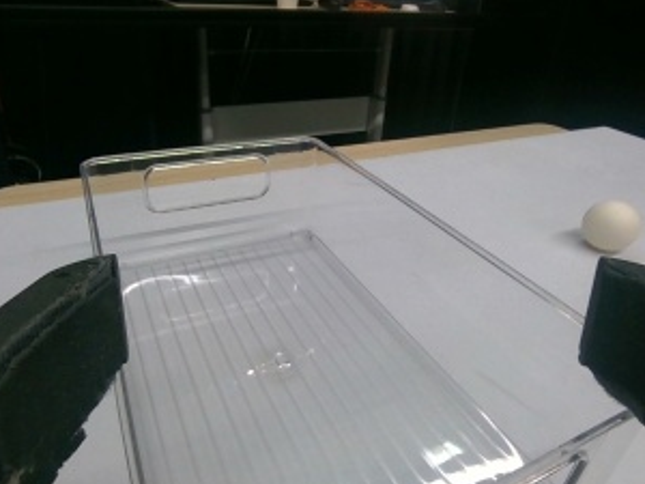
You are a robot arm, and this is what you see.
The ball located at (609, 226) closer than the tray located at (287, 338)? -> no
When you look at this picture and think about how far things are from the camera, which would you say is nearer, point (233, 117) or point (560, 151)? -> point (560, 151)
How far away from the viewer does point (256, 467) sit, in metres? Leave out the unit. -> 0.201
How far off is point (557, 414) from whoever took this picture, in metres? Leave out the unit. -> 0.221
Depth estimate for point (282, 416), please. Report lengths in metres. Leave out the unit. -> 0.225
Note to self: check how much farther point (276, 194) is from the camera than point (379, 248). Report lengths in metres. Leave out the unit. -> 0.130
